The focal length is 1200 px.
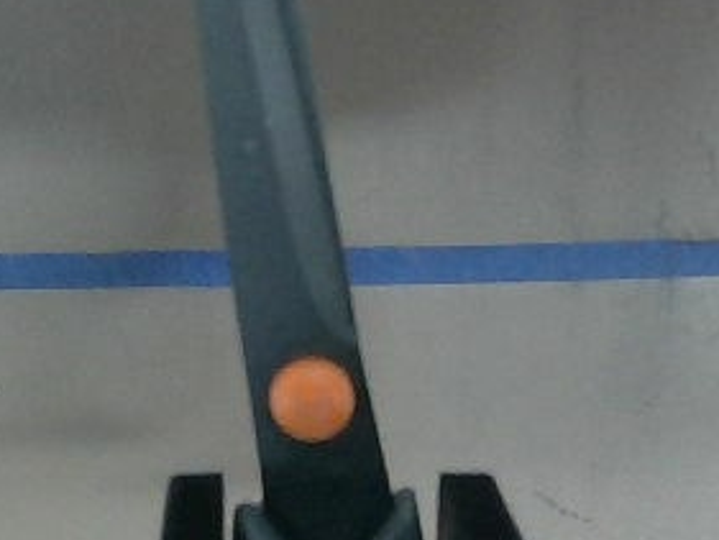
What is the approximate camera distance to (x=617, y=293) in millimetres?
302

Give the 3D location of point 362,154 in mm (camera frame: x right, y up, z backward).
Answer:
(0, 28, -289)

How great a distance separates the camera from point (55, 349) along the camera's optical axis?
0.995 ft

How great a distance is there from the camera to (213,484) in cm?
15.1

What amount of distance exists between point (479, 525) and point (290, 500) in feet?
0.073

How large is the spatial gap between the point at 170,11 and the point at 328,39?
0.038m

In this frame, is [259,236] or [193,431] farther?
[193,431]

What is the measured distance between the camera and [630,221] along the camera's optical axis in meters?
0.296

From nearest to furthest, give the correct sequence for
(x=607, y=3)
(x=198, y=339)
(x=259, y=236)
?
(x=259, y=236)
(x=607, y=3)
(x=198, y=339)

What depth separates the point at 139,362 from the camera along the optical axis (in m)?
0.305

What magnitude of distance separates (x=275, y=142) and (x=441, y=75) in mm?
157

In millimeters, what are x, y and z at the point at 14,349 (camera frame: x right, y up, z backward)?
(-89, -21, -303)

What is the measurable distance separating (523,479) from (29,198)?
5.74 inches

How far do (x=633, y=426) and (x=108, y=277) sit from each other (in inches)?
5.45

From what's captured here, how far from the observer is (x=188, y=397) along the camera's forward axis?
0.308 m

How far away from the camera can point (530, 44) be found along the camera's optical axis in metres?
0.282

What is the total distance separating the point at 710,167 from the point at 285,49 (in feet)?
0.605

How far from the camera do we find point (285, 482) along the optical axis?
5.61 inches

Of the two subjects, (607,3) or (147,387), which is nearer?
(607,3)

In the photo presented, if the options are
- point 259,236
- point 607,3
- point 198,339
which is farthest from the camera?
point 198,339

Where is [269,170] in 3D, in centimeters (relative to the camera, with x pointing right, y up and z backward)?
(-1.0, 1.1, -13.4)

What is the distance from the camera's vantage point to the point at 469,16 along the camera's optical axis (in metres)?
0.280

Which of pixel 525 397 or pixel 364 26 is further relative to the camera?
pixel 525 397
